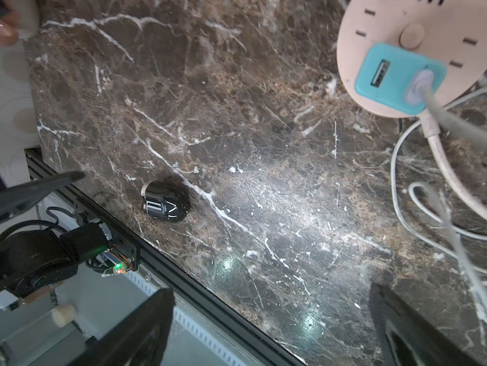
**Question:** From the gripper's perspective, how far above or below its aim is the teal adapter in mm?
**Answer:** 90 millimeters up.

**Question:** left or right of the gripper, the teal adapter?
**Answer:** Right.

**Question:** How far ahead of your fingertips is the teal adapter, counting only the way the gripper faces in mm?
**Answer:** 61 millimeters.

